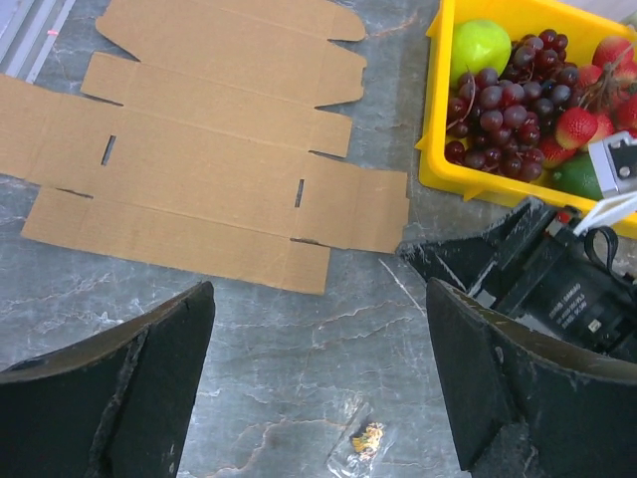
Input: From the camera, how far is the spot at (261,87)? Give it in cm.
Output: 39.2 centimetres
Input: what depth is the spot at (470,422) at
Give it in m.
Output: 0.105 metres
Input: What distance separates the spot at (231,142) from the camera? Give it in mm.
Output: 371 millimetres
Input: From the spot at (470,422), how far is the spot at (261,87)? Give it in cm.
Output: 36.7 centimetres
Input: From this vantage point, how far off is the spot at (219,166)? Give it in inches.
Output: 14.3 inches
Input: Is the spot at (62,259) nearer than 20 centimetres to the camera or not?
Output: no
